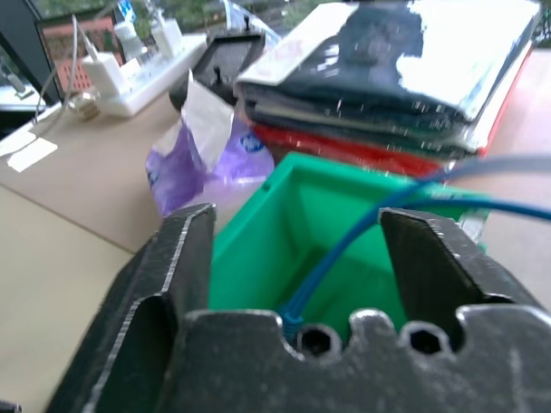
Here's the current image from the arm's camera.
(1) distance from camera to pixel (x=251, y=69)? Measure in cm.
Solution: I'd say 36 cm.
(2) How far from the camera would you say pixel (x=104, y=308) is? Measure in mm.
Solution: The camera is 60 mm from pixel (x=104, y=308).
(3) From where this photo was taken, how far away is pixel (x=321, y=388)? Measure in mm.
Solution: 48 mm or so.
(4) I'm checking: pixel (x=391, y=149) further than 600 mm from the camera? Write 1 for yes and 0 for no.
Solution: 0
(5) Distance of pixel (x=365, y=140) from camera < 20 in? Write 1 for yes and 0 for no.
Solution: 1
